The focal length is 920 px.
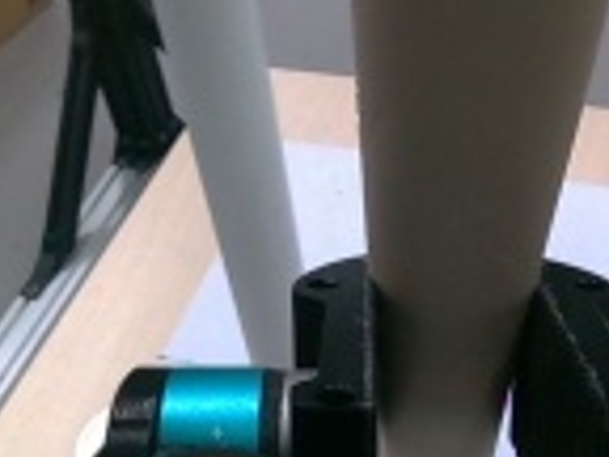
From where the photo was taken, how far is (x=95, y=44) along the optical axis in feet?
4.598

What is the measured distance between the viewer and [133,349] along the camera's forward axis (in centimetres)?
54.9

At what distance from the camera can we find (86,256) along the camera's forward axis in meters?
1.469

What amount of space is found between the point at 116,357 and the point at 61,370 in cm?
3.3

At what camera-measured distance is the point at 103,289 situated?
1.930ft

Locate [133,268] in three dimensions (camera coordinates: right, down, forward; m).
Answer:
(-0.109, 0.027, 0.599)

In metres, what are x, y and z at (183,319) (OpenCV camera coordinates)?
(-0.070, 0.054, 0.541)

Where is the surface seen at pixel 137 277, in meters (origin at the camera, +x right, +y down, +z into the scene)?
(-0.105, 0.032, 0.592)

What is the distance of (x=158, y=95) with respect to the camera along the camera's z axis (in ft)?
5.045

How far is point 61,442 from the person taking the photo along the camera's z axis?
50.7 cm

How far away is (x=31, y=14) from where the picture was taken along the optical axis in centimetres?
198.2

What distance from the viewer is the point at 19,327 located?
1378 millimetres

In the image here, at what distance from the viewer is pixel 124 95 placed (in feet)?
4.960
